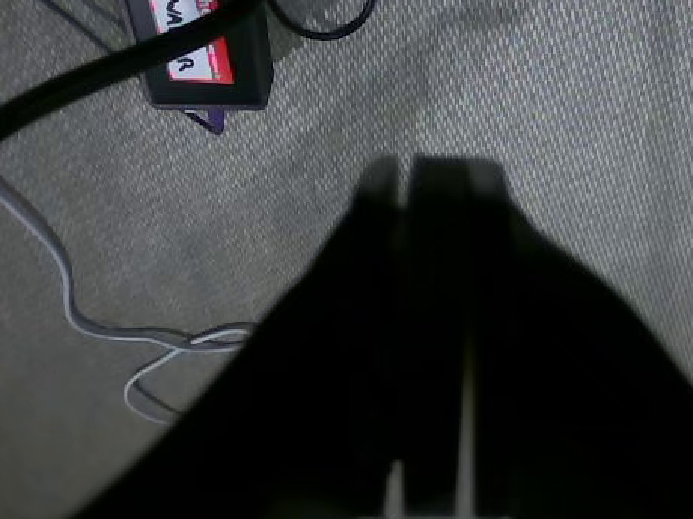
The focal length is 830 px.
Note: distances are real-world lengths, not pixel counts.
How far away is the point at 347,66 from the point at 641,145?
0.972ft

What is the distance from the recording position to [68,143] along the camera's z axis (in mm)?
831

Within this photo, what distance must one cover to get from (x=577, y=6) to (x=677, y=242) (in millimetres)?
316

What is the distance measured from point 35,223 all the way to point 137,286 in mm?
127

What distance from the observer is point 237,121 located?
0.80 meters

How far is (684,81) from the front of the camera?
2.422 feet

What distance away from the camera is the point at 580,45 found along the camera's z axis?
2.362ft

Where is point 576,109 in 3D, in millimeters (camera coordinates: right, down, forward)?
(219, -142, 765)

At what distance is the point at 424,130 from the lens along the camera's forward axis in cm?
79.1

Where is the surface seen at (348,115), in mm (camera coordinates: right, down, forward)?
(5, -135, 785)

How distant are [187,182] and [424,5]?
0.30 metres

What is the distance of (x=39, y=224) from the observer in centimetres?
90.0

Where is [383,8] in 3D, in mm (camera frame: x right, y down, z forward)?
(34, -212, 707)

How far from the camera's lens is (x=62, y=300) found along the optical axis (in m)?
0.98

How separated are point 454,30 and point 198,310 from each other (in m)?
0.46

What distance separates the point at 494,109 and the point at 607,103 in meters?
0.11

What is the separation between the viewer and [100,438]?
46.07 inches

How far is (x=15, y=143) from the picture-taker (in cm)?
83.6
